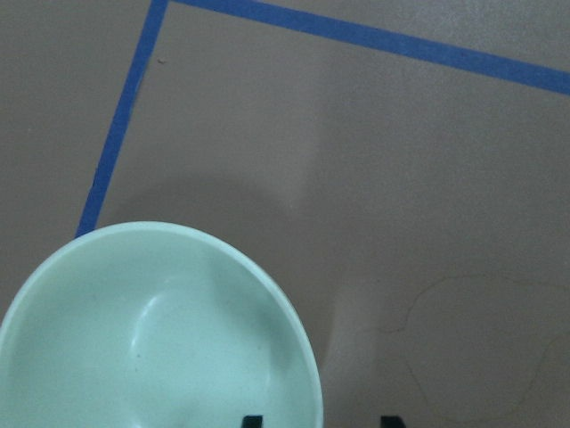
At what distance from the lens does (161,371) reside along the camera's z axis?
0.671 feet

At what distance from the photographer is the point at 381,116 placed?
0.198 metres

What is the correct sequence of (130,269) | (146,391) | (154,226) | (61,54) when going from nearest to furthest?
(154,226) → (130,269) → (146,391) → (61,54)

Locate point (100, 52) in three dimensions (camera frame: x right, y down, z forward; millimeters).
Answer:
(-102, -88, 225)

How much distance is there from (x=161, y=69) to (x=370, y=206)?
13.2cm

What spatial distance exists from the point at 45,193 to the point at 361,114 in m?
0.176

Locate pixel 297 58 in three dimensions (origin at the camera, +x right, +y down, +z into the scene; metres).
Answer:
(0.006, -0.077, 0.206)

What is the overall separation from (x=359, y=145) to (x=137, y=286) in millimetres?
125

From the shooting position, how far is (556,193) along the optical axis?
0.184 metres

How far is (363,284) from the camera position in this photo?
7.76 inches

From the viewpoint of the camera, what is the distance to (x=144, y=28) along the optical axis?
0.221m

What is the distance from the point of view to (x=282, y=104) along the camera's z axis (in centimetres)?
20.7

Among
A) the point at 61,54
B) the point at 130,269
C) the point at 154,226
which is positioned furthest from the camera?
the point at 61,54

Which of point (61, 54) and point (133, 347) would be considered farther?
point (61, 54)

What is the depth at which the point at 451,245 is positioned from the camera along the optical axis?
0.191 m

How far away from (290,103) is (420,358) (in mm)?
137

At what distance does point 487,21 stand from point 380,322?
150mm

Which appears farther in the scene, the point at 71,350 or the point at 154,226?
the point at 71,350

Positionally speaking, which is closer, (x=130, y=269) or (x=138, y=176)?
(x=130, y=269)

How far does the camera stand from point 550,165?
7.29 inches

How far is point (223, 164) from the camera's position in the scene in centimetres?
21.1

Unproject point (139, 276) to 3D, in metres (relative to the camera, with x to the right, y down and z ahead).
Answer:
(-0.067, 0.030, 0.189)

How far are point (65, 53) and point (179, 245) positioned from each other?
14.2cm
